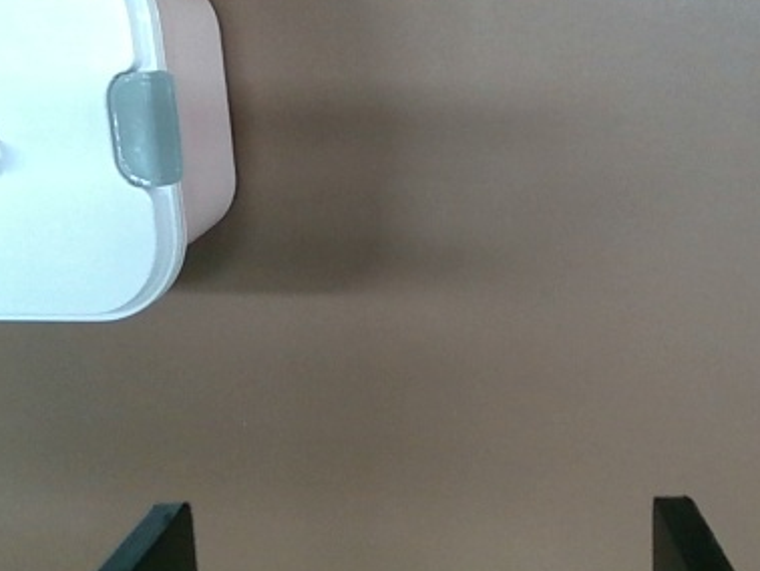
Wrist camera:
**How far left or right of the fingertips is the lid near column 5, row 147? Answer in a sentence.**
The left-right offset of the lid near column 5, row 147 with respect to the end effector is 10.4 inches left.

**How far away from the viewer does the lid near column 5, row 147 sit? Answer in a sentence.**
The lid near column 5, row 147 has a depth from the camera of 18.0 inches.

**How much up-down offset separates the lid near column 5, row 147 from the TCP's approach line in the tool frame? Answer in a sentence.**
Looking through the wrist camera, the vertical separation between the gripper's forward line and the lid near column 5, row 147 is 2.9 inches up.

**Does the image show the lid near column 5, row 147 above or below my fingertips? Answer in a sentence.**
In the image, the lid near column 5, row 147 is above the fingertips.

